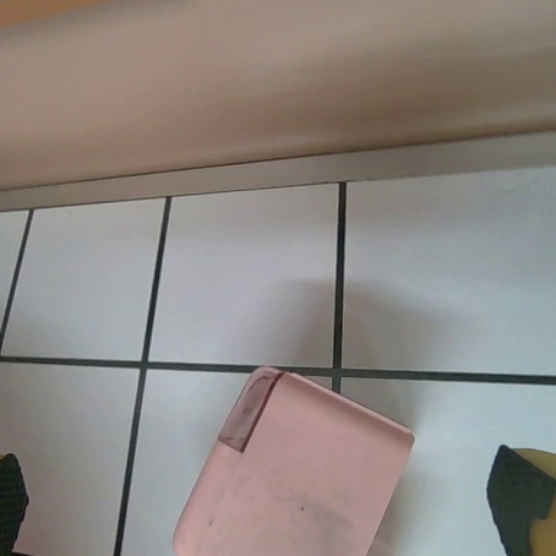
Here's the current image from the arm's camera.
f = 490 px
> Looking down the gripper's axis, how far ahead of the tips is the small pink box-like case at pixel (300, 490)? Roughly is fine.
roughly 5 centimeters
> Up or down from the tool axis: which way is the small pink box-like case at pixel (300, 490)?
down
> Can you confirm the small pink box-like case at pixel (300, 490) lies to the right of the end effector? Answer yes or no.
yes
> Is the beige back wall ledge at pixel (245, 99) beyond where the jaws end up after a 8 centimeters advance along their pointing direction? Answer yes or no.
yes
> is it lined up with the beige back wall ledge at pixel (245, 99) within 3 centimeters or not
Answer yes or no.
no
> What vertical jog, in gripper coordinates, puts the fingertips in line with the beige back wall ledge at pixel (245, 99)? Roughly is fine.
up: 5 centimeters
